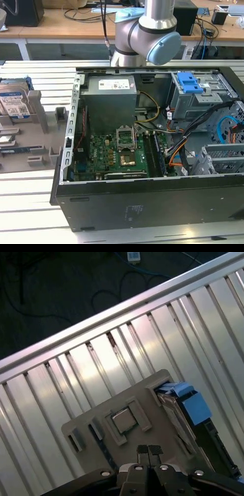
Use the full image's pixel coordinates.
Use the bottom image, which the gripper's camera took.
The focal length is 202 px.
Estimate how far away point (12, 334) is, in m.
1.185
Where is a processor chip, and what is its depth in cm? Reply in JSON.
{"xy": [122, 421], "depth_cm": 33.3}
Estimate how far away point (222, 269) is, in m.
0.367
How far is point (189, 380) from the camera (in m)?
0.358
